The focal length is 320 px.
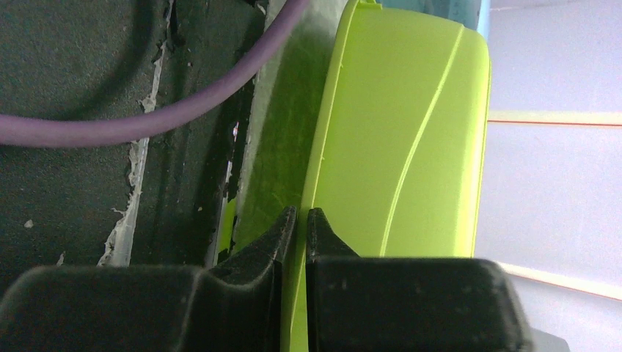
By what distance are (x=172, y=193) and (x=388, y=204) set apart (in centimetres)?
9.8

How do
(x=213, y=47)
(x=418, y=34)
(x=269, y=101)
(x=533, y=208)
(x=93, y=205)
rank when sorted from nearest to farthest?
(x=93, y=205)
(x=213, y=47)
(x=418, y=34)
(x=269, y=101)
(x=533, y=208)

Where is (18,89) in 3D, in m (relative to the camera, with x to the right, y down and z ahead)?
(-0.082, -0.023, 0.086)

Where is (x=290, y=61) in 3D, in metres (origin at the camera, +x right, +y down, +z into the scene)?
(-0.018, -0.074, 0.208)

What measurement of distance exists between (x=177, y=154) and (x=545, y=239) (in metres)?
0.80

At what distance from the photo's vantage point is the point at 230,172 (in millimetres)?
170

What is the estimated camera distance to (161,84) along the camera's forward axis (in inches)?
4.89

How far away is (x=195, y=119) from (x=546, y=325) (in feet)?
2.76

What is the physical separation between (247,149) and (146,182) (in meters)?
0.07

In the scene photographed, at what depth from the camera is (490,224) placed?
2.430 feet

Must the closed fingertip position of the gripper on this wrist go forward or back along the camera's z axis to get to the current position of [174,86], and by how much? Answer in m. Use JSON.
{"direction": "back", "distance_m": 0.019}

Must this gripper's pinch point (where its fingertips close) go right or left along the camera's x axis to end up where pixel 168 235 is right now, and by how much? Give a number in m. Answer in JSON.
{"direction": "left", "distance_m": 0.059}

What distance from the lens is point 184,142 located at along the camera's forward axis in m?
0.14

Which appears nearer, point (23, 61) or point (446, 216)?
point (23, 61)

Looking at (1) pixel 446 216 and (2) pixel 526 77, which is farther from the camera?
(2) pixel 526 77

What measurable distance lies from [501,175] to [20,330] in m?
0.85

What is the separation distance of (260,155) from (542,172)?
74.6cm

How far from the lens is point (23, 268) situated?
92 millimetres

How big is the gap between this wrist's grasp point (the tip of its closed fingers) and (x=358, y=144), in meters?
0.04

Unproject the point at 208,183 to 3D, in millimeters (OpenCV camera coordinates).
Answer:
(-53, 5, 157)

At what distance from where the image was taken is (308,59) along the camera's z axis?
0.745 feet

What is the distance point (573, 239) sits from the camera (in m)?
0.67

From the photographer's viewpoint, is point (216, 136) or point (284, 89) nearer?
point (216, 136)

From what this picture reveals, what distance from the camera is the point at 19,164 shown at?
89 millimetres

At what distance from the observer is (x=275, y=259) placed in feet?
0.28

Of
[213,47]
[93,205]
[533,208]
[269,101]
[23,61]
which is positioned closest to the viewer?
[23,61]

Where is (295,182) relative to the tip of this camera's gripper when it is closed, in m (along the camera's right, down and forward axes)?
(-0.010, -0.013, 0.081)
